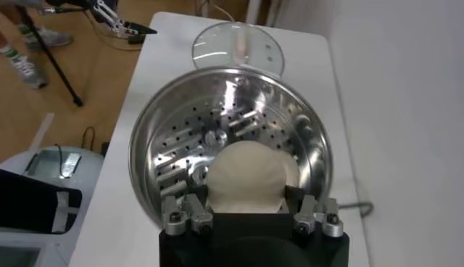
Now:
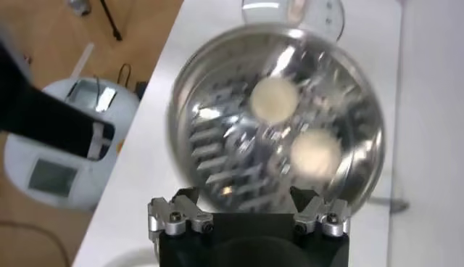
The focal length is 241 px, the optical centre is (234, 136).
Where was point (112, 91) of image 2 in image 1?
[76, 156]
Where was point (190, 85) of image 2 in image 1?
[149, 131]
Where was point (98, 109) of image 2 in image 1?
[61, 176]
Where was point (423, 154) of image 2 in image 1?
[374, 157]
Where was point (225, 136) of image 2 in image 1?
[189, 171]
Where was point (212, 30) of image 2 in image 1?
[167, 82]
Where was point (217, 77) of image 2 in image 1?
[175, 119]
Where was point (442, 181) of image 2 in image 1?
[394, 176]
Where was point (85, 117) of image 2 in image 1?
[47, 187]
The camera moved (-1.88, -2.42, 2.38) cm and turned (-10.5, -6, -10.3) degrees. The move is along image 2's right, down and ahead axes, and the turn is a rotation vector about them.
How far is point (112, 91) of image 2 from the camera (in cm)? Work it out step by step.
Match in image 1: (76, 156)
Lens distortion: small
Corrected for the turn = (76, 156) rotated by (10.5, 6, 10.3) degrees = (111, 87)
Disparity in y = 87 - 91 = -4 px, too small to triangulate
Depth by eye ~ 110.2 cm
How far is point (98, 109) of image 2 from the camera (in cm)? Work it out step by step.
Match in image 1: (61, 176)
Lens distortion: small
Corrected for the turn = (61, 176) rotated by (10.5, 6, 10.3) degrees = (97, 103)
Disparity in y = 103 - 109 = -6 px, too small to triangulate
Depth by eye ~ 107.9 cm
